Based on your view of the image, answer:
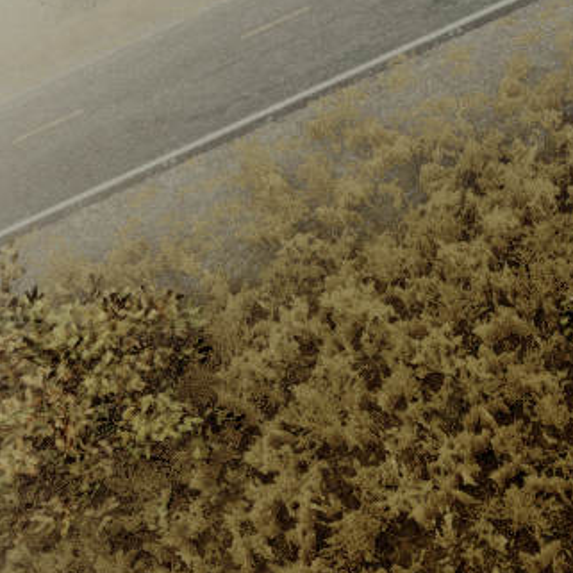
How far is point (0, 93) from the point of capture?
670 inches

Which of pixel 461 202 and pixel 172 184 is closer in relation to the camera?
pixel 461 202

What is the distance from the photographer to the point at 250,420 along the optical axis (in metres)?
6.50

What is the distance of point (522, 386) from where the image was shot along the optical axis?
5409 millimetres

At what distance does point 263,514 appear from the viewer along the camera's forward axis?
18.9 feet

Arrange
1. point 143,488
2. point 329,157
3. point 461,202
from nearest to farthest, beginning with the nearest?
point 143,488
point 461,202
point 329,157

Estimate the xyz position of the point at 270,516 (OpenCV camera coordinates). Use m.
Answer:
(-0.11, 2.09, 5.83)

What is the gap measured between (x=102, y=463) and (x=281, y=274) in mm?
2878

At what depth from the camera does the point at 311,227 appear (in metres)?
8.05

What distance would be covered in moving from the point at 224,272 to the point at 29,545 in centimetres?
364

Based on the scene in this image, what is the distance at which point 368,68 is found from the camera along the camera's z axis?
32.8ft

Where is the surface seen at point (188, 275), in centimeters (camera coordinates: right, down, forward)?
(-136, -22, 840)

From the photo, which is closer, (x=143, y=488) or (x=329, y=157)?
(x=143, y=488)

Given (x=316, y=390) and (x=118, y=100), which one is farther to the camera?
(x=118, y=100)

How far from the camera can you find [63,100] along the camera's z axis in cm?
1430

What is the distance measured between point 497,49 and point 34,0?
72.0 feet

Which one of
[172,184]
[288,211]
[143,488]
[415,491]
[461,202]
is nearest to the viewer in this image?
[415,491]

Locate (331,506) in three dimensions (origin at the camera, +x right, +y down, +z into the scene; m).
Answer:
(0.45, 1.98, 5.70)

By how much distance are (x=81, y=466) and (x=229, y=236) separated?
399 cm

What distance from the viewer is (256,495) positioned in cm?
586

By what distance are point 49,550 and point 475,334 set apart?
4.92 m

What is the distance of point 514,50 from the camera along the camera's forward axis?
883 centimetres

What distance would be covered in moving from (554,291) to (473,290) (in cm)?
82
